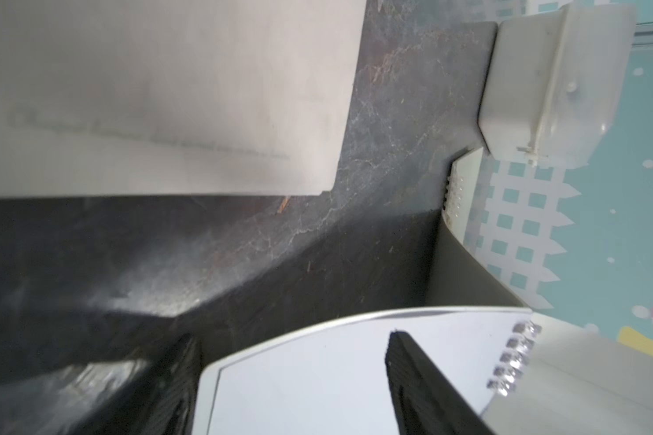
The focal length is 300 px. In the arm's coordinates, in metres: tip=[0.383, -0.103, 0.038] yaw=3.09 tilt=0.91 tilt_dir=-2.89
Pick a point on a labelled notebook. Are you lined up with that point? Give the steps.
Labelled notebook: pixel (297, 396)
Where the gripper would land if lowered vertically: (236, 319)
Error right in the image ~ 0.020 m
Error up in the image ~ -0.041 m
Image right, in the arm's axes = (cos(yaw), sin(yaw)) = (cos(3.09), sin(3.09)) = (-0.999, 0.052)
Image up, in the arm's axes = (-sin(yaw), cos(yaw)) = (-0.052, -0.999)
Move = error right * image right + error up * image up = 0.020 * (-0.999, 0.052) + (-0.041) * (-0.052, -0.999) = (-0.018, 0.042) m
New position = tip + move = (0.383, -0.103) + (-0.018, 0.042) = (0.365, -0.061) m
Length of the move = sqrt((-0.018)**2 + 0.042**2) = 0.046 m
Lined up (within 0.02 m)? 0.046 >= 0.02, so no
